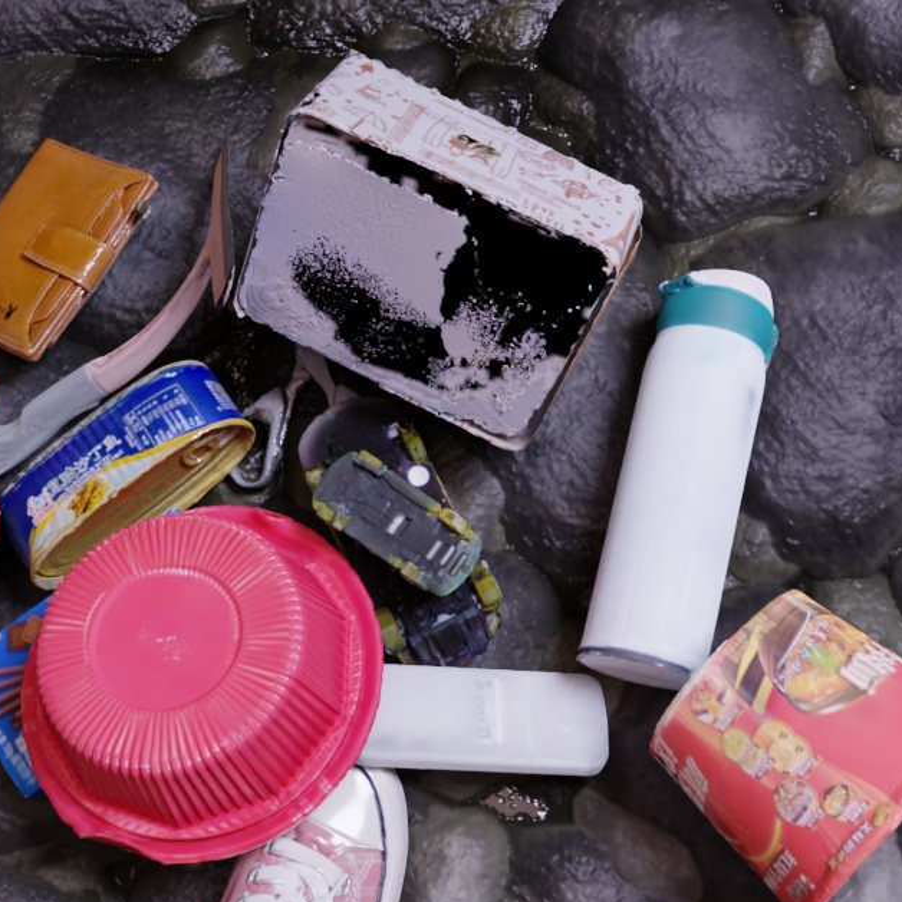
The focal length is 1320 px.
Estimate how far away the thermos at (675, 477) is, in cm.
70.1
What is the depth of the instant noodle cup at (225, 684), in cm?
65.5
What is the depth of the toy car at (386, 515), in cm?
67.9
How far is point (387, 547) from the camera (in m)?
0.697
